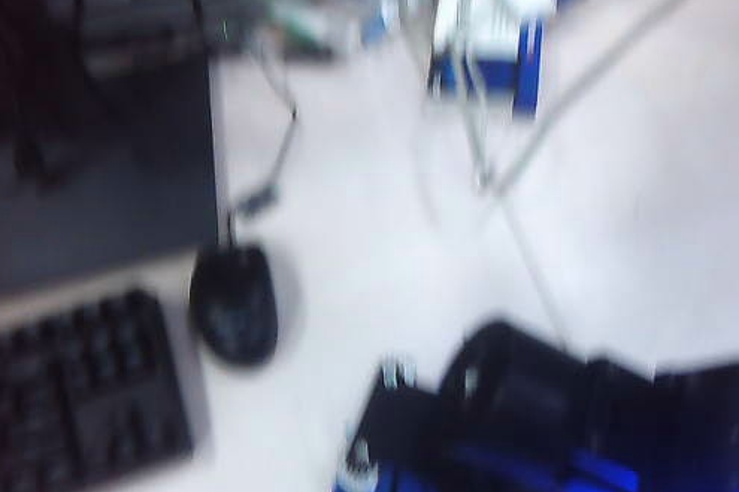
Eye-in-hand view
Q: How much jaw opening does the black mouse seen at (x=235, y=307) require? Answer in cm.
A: 6.3 cm
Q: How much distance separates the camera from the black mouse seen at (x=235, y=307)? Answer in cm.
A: 49.8 cm
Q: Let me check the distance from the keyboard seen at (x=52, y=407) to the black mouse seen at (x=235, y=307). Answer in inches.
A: 5.4 in
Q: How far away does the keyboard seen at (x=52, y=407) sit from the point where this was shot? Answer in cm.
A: 47.1 cm
